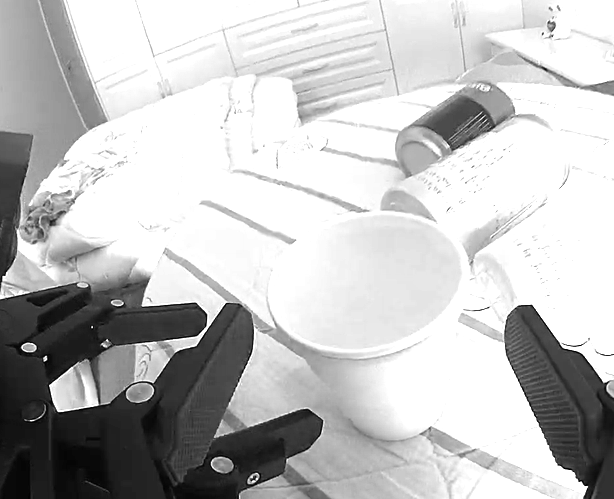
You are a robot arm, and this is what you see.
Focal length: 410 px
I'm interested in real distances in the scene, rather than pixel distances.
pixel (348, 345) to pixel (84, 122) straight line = 396 centimetres
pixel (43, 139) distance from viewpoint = 268 centimetres
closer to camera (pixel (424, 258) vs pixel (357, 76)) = pixel (424, 258)
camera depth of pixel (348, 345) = 12 centimetres
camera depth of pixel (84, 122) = 326 centimetres
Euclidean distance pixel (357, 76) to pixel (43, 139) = 253 centimetres
